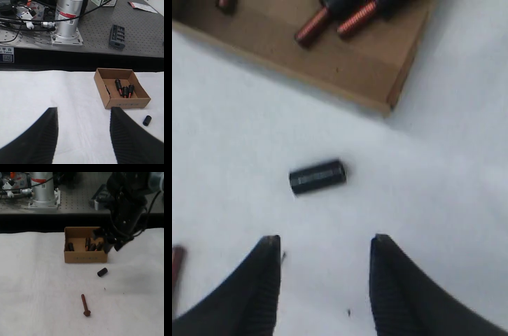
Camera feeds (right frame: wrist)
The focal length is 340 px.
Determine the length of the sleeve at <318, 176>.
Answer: 3.7 centimetres
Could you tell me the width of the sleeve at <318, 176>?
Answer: 1.7 centimetres
